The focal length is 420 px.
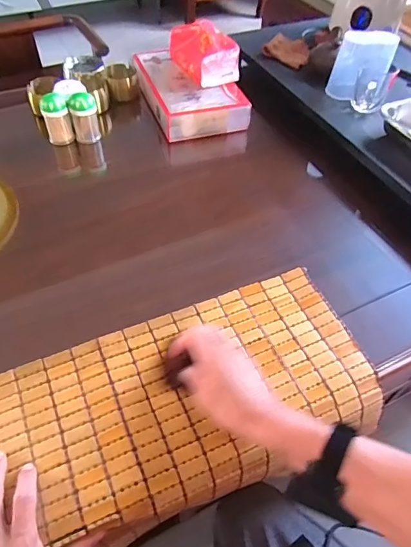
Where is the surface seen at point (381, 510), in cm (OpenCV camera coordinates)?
(14.1, 19.1, 33.6)

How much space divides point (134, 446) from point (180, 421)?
56 mm

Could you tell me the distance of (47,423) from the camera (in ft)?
1.541

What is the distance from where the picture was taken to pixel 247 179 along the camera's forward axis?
71.9 cm

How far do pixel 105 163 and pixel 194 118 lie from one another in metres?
0.209

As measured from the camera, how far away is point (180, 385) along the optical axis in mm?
493

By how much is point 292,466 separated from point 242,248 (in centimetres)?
37.4

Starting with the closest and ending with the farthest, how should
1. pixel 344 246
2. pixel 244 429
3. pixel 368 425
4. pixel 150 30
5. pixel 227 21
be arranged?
pixel 244 429
pixel 368 425
pixel 344 246
pixel 150 30
pixel 227 21

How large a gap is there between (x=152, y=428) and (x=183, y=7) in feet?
8.189

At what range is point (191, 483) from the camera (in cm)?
44.3

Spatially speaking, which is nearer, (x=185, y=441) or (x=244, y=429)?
(x=244, y=429)

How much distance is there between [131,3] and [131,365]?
2.525 m

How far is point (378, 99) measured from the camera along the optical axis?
2.640 ft

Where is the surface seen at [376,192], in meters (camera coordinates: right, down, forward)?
(0.344, -0.163, 0.839)

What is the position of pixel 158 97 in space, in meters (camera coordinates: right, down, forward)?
(-0.092, -0.343, 0.809)

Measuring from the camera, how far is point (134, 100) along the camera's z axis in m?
0.913

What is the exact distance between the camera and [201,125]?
0.802 metres

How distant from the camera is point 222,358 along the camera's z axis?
1.482ft

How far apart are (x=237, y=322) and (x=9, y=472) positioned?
1.015 feet

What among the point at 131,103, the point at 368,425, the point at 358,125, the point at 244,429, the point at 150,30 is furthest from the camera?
the point at 150,30

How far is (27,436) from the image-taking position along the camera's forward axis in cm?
45.9

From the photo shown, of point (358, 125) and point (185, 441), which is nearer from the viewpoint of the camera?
point (185, 441)

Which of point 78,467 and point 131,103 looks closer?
point 78,467
